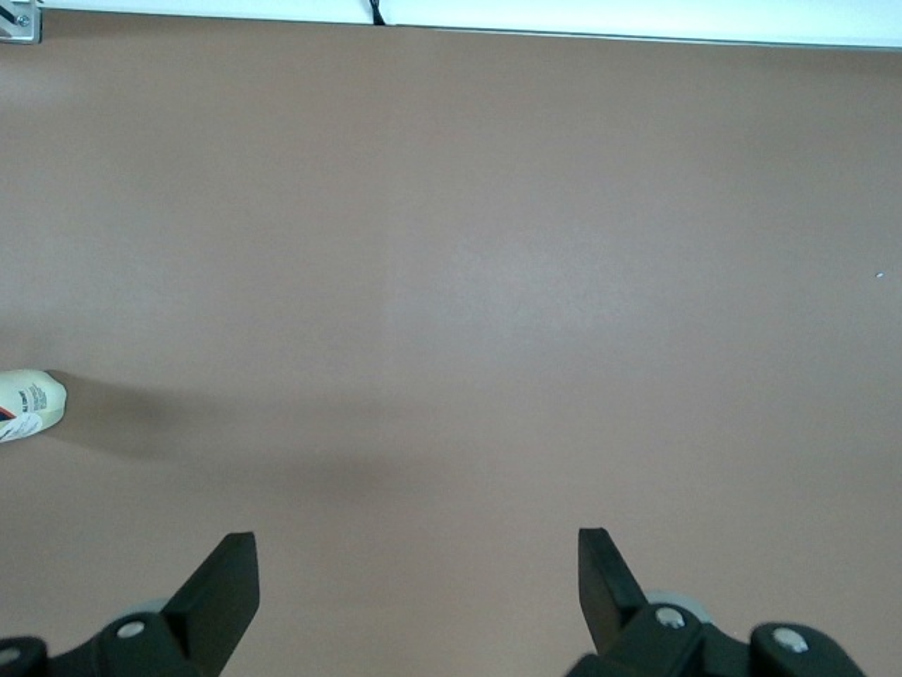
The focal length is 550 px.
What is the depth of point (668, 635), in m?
0.099
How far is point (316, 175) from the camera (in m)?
0.628
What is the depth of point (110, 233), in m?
0.621
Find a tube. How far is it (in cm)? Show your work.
Pixel: (27, 405)
Edges: (33, 370), (33, 433)
Size in pixels = 433 - 370 = 63 px
Physical size ≈ 6.9 cm
Depth = focal length * physical size / size in pixels = 550 * 6.9 / 63 = 60.2 cm
